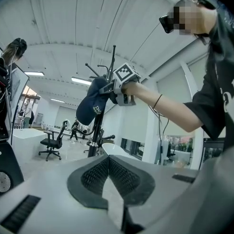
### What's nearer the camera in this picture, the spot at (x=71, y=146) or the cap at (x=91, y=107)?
cap at (x=91, y=107)

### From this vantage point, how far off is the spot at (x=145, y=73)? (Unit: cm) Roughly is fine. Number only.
185

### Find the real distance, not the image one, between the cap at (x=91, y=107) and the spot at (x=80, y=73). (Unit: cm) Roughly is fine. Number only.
278

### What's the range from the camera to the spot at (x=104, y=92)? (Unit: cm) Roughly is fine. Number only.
31

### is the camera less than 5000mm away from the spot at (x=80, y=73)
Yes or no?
Yes.

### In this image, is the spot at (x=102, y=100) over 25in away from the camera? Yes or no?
No.

